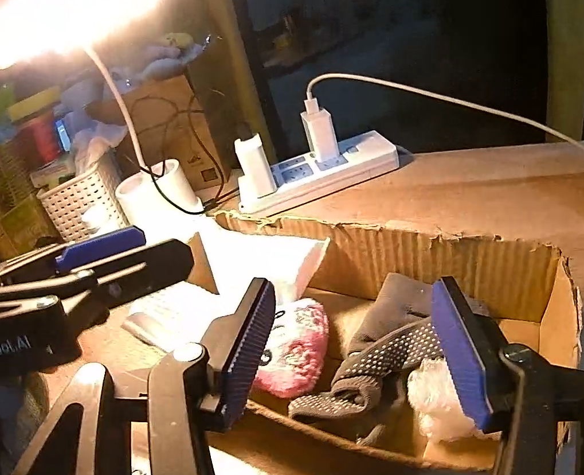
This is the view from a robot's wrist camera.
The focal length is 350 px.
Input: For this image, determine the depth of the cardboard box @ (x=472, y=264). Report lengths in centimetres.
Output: ~19.1 centimeters
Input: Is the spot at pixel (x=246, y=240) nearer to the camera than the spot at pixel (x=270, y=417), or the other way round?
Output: the spot at pixel (x=270, y=417)
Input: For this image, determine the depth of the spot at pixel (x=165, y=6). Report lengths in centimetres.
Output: ~40.8 centimeters
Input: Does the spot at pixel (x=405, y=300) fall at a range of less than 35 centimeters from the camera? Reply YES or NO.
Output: YES
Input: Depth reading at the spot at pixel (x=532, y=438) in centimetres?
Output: ~4.6 centimeters
